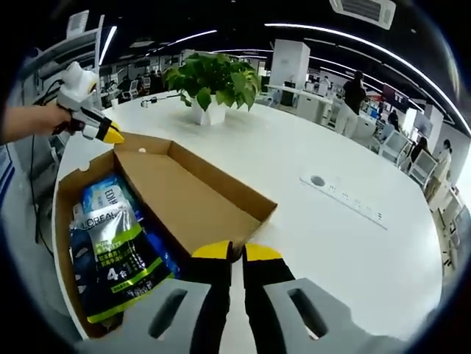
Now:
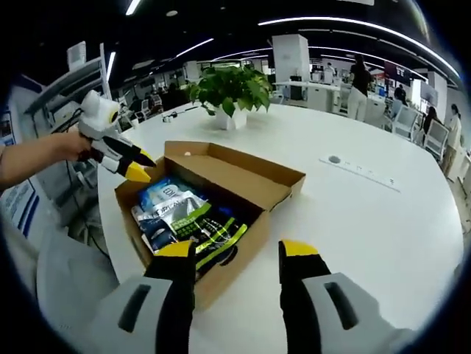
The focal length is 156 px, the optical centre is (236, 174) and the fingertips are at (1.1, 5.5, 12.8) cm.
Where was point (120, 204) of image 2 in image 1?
[58, 203]
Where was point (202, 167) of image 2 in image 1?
[145, 175]
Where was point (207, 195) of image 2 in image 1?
[143, 213]
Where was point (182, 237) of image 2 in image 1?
[102, 267]
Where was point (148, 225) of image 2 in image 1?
[75, 237]
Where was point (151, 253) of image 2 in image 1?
[73, 276]
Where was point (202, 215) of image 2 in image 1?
[129, 241]
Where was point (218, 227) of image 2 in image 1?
[142, 266]
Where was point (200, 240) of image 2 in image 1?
[119, 277]
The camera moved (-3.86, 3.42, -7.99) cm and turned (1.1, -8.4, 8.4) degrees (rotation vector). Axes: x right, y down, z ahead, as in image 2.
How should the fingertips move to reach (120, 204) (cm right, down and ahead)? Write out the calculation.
Match in image 1: (58, 203)
Lens distortion: too large to triangulate
Estimated depth ≈ 24.0 cm
Right of the camera ≈ -22.9 cm
Down from the camera ≈ 6.0 cm
Offset = (right, down, depth) - fingertips = (-22.9, 6.0, 24.0) - (1.1, 5.5, 12.8) = (-24.0, 0.5, 11.2) cm
Is that point where the fingertips would close? no
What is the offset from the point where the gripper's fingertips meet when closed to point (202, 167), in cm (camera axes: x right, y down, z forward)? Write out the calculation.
Match in image 1: (145, 175)
Lens distortion: too large to triangulate
Estimated depth ≈ 34.0 cm
Right of the camera ≈ -7.6 cm
Down from the camera ≈ -1.5 cm
Offset = (right, down, depth) - fingertips = (-7.6, -1.5, 34.0) - (1.1, 5.5, 12.8) = (-8.7, -7.0, 21.2) cm
Is that point where the fingertips would close? no
